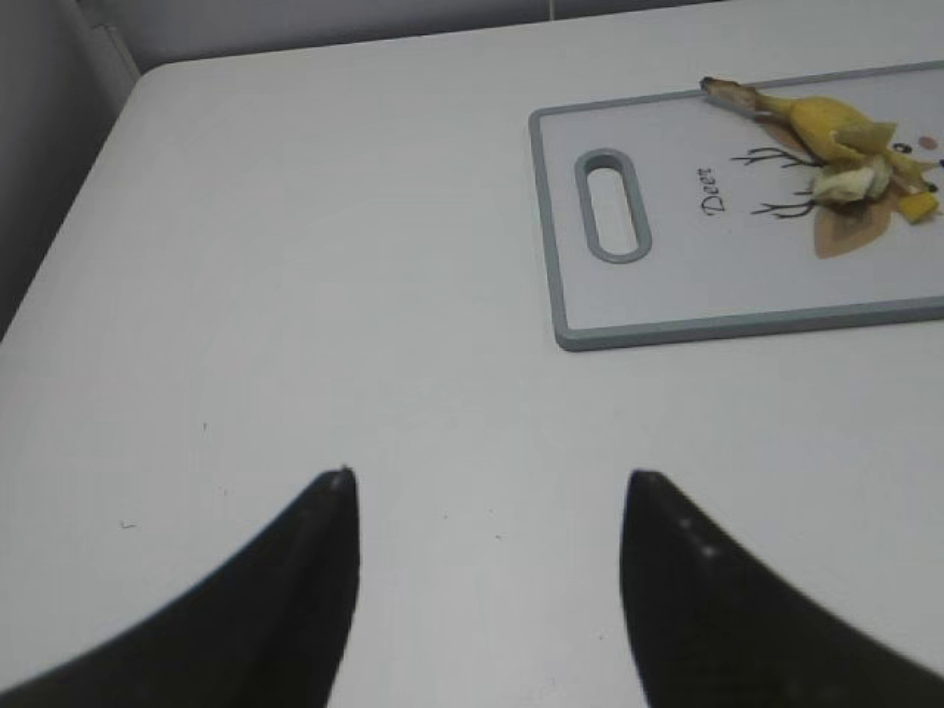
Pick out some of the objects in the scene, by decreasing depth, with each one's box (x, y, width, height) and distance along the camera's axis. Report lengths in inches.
1. yellow banana peel: [701, 77, 236, 144], 17.4 in
2. white cutting board: [531, 63, 413, 287], 17.0 in

